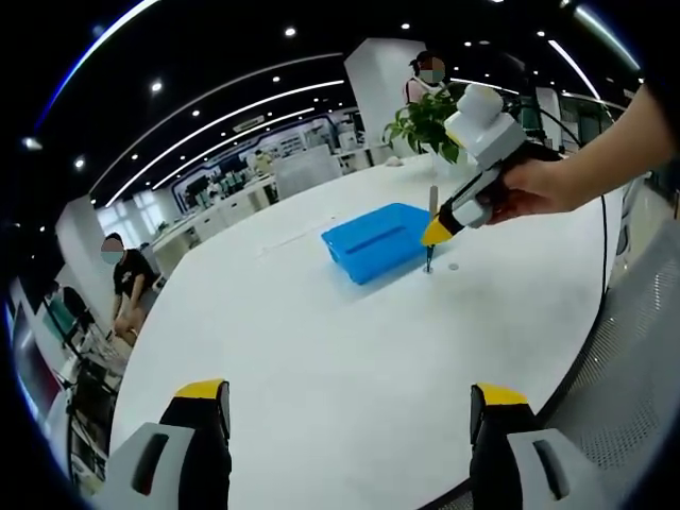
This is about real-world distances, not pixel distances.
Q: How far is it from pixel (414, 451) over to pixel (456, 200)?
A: 0.256 m
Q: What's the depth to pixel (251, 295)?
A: 0.404 m
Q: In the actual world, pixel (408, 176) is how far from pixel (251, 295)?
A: 0.694 m
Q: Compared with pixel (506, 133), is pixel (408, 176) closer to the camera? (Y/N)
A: N
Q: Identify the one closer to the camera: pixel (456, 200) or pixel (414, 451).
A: Pixel (414, 451)
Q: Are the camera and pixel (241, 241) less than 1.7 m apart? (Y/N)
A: Y
